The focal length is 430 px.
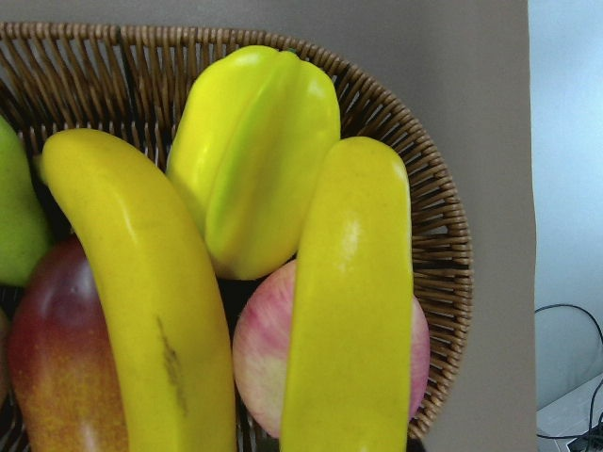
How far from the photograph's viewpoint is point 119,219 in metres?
0.156

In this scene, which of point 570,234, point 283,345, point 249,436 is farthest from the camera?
point 570,234

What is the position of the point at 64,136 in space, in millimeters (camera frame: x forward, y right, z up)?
(176, -96, 36)

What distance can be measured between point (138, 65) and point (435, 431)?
25.0cm

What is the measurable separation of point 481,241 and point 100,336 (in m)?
0.204

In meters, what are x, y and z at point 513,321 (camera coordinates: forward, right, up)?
(0.253, 0.123, -0.057)

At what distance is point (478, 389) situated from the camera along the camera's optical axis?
24.9 cm

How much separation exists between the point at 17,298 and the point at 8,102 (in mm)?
98

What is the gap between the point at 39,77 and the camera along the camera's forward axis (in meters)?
0.209

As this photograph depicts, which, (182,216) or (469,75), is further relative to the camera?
(469,75)

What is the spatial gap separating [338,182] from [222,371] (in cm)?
8.5

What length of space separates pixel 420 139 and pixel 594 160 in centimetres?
119.3

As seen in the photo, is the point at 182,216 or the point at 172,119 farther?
the point at 172,119

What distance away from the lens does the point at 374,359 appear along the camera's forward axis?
12.8cm

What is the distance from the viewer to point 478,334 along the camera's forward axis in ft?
0.823

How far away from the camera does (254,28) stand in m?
0.245

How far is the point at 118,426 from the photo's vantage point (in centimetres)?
17.2

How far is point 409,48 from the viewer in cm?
25.2

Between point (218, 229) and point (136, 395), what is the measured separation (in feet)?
0.222

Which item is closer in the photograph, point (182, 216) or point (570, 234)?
point (182, 216)

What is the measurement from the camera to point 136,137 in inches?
9.12

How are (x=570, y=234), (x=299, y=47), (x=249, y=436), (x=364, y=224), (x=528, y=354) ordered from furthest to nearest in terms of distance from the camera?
(x=570, y=234) > (x=528, y=354) > (x=249, y=436) > (x=299, y=47) > (x=364, y=224)

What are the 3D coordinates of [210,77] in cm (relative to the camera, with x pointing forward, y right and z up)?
(18.3, -3.8, 6.2)
